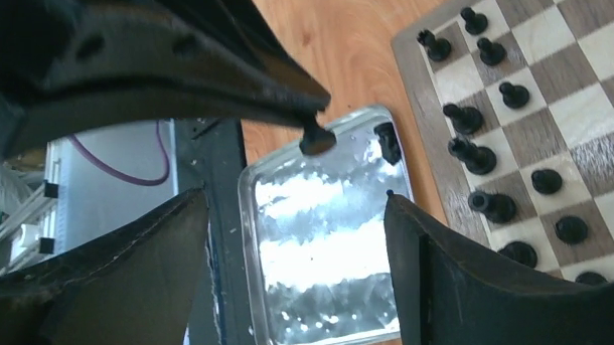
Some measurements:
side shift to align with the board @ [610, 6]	18.3 cm to the right
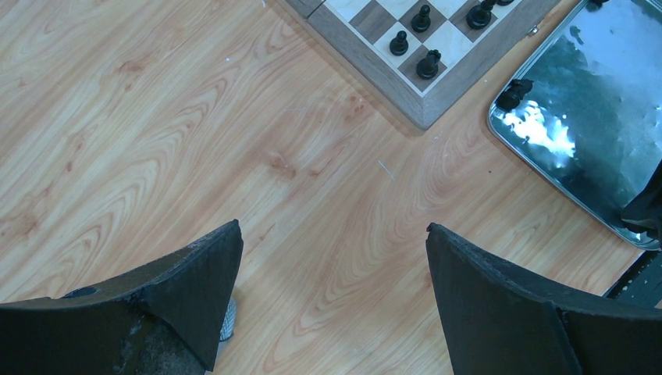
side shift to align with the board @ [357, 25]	1.8 cm to the right
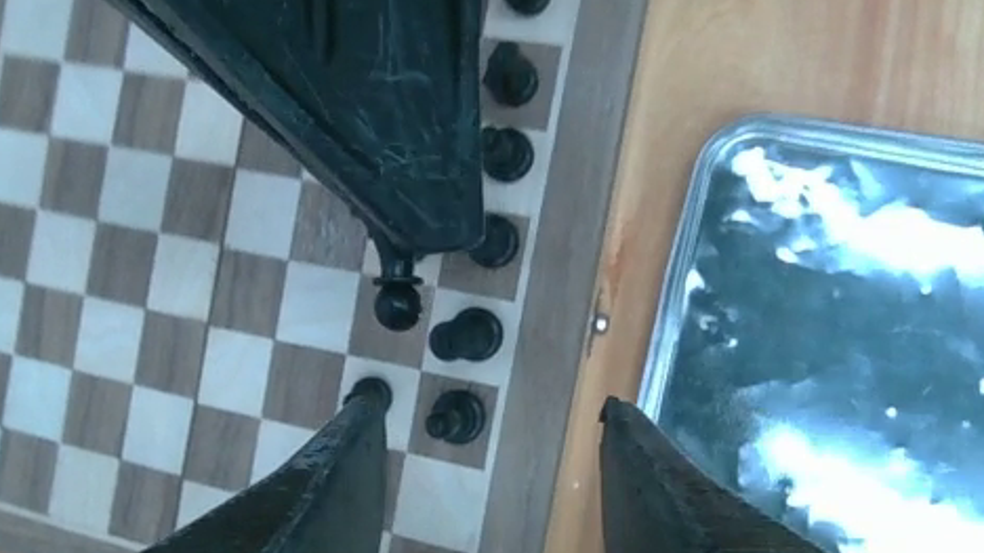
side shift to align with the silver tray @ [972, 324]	16.0 cm to the right
